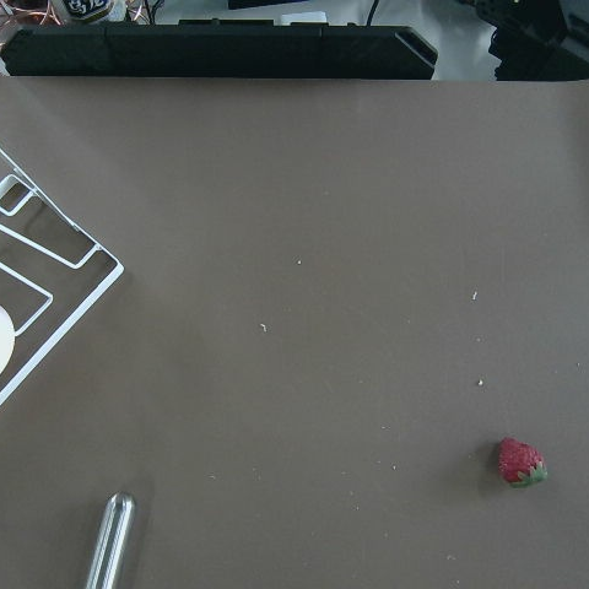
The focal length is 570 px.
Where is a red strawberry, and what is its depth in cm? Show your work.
Position in the image: (520, 463)
Endpoints: (522, 443), (522, 486)
Size in pixels = 486 − 443 = 43 px
Actual size ≈ 3.1 cm
Depth = focal length × actual size ÷ size in pixels = 570 × 3.1 ÷ 43 = 41.1 cm
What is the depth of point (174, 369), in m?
0.46
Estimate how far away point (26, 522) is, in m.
0.43
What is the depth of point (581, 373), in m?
0.46
